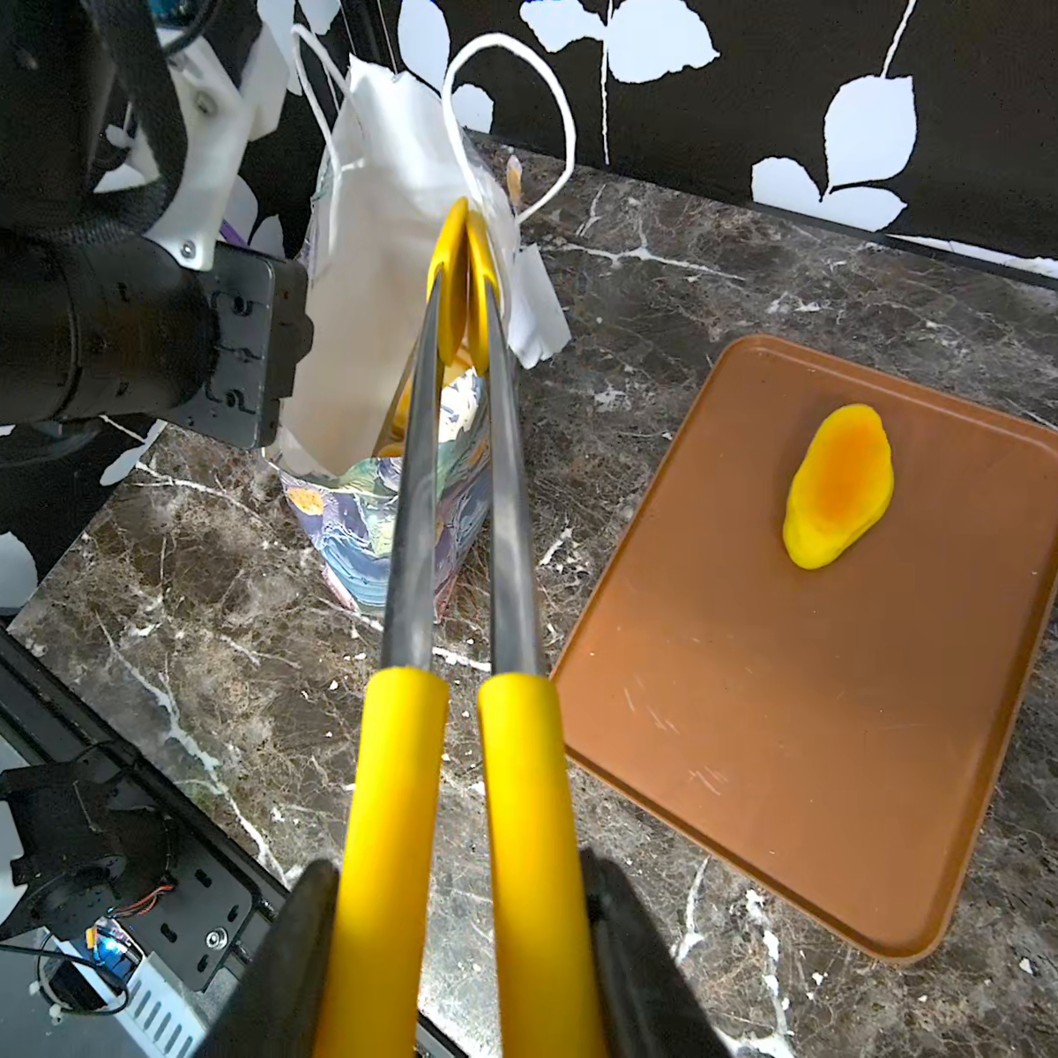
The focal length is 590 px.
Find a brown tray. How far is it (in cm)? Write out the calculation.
Position in the image: (793, 707)
Endpoints: (730, 862), (892, 377)
Span in the image = sqrt((892 - 730)^2 + (862 - 377)^2) = 511 px
Physical span: about 37.9 cm
Distance = focal length * physical span / span in the image = 590 * 37.9 / 511 = 43.8 cm
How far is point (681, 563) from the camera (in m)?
0.467
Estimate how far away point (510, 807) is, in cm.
8.4
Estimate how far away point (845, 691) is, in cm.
41.3
